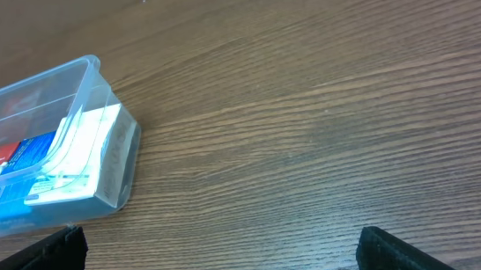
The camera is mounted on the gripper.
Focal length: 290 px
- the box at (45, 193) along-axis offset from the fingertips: 144 mm
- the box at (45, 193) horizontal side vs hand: left
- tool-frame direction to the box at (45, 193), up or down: down
